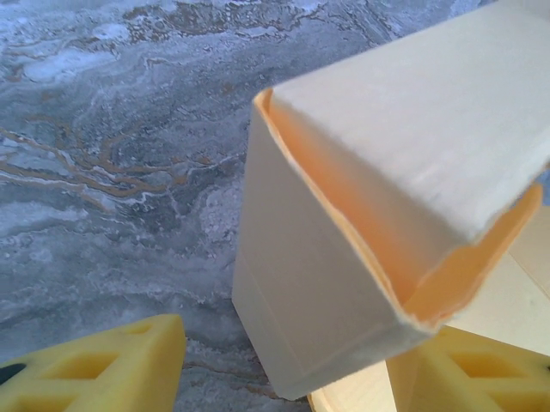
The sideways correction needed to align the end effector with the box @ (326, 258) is 0.7 cm to the right.
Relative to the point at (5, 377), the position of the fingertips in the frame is higher.
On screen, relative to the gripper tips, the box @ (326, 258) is higher.
